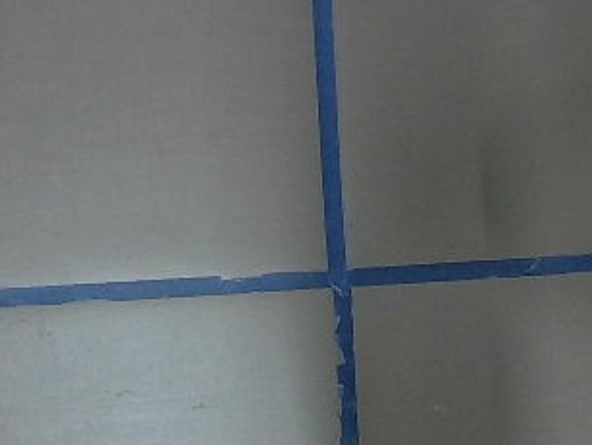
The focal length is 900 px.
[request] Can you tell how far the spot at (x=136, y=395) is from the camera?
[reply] 48.0cm.
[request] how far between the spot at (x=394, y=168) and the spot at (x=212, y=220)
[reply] 10.0cm.
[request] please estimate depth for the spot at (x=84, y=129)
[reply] 47.3cm.
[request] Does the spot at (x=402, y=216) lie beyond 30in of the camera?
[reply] No.
